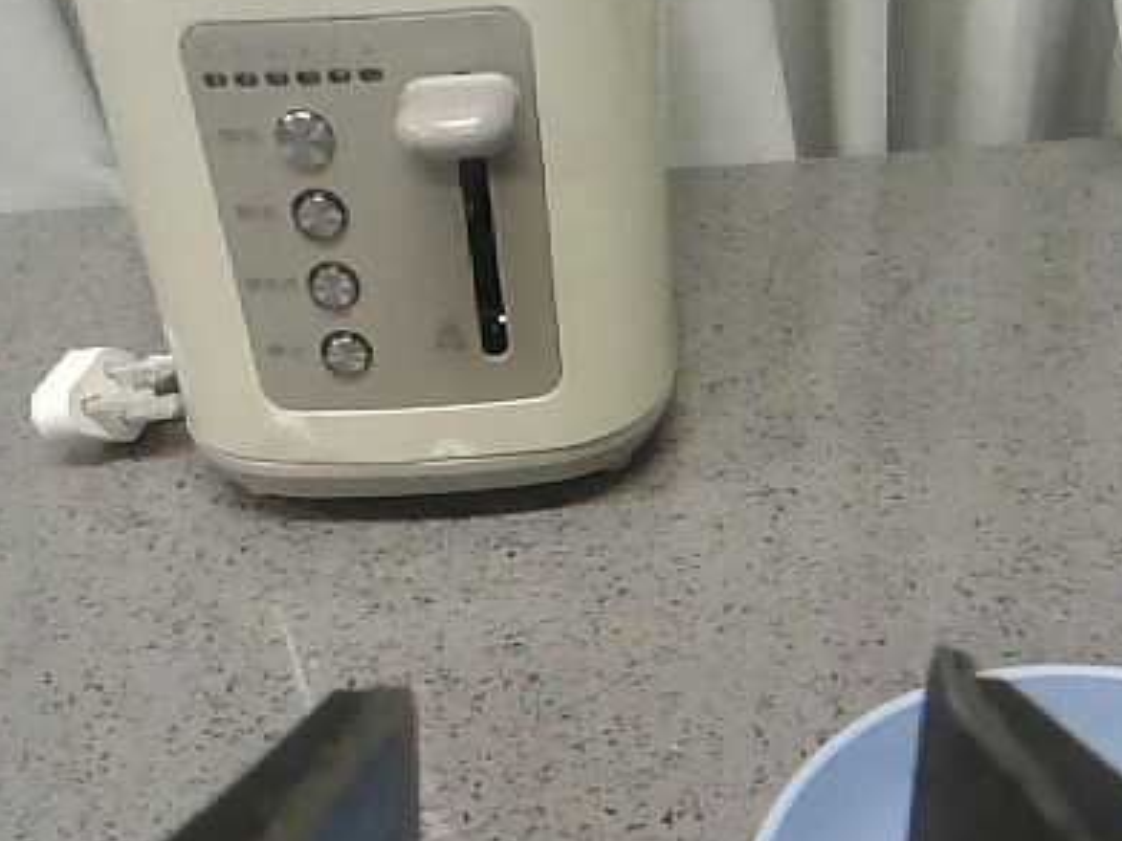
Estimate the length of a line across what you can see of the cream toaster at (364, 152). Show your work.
Physical size ≈ 13.9 cm
Edge pixels: (121, 163), (660, 139)
Size in pixels = sqrt((660 - 121)^2 + (163 - 139)^2) = 540 px
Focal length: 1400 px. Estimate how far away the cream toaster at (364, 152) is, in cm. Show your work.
Depth = focal length * physical size / size in pixels = 1400 * 13.9 / 540 = 36.0 cm
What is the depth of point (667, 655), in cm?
37.1
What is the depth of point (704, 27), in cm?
59.9
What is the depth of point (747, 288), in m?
0.54
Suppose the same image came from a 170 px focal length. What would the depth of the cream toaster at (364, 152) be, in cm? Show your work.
Depth = focal length * physical size / size in pixels = 170 * 13.9 / 540 = 4.4 cm
